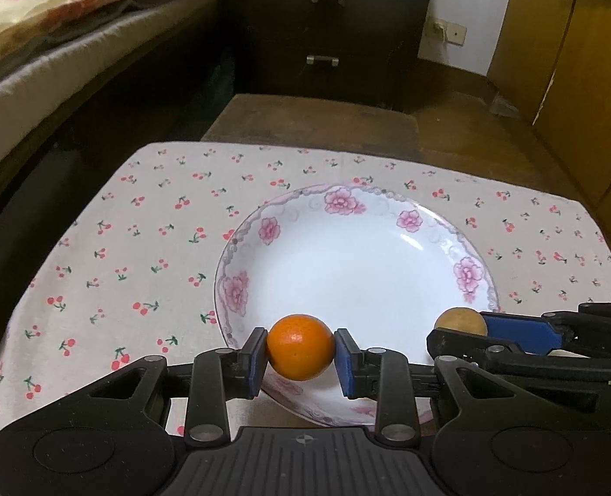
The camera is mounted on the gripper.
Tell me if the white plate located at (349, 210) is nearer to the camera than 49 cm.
yes
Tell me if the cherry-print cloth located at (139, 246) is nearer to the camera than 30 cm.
yes
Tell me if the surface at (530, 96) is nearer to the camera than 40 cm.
no
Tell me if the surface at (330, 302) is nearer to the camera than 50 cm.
yes
